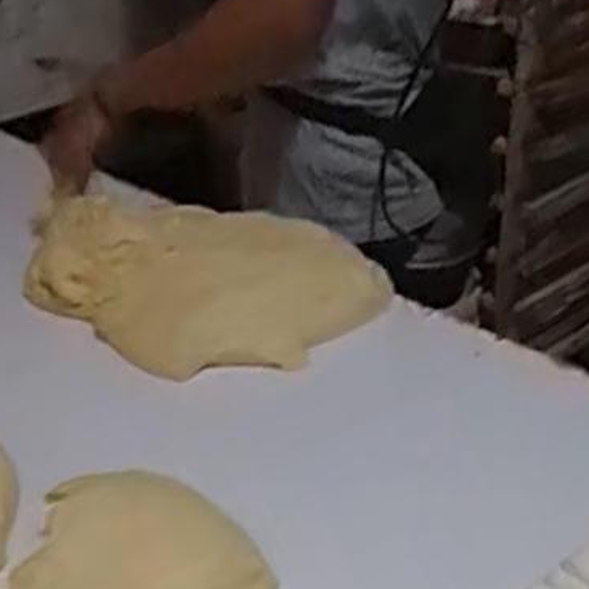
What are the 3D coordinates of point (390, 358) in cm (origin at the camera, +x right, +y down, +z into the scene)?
(10.0, 6.8, 111.4)

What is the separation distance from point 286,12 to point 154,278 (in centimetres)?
37.3

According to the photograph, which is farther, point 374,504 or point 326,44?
point 326,44

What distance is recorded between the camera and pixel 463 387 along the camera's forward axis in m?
1.08

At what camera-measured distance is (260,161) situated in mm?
1645

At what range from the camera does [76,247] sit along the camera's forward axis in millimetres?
1156

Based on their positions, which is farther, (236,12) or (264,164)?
(264,164)

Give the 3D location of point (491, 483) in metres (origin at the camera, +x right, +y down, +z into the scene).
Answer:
(0.197, 0.190, 1.059)

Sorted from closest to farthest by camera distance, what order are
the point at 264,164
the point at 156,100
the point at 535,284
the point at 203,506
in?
the point at 203,506 → the point at 156,100 → the point at 264,164 → the point at 535,284

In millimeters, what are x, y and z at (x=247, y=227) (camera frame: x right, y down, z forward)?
(-53, -74, 1188)

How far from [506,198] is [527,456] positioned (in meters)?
1.06

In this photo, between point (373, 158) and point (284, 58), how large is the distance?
0.644ft

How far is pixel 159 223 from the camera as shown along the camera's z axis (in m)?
1.20

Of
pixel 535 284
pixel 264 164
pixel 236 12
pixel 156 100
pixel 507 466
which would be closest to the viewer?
pixel 507 466

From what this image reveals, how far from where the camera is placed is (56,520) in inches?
30.53

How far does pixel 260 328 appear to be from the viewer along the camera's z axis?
1132 mm

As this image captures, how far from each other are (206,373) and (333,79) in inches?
18.25

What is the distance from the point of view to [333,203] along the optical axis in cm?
134.8

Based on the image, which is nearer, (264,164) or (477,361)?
(477,361)

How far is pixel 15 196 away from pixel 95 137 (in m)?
0.18

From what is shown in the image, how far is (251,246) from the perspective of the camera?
1.17m

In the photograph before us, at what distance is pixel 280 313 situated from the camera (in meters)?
1.14

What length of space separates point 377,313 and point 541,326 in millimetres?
1202
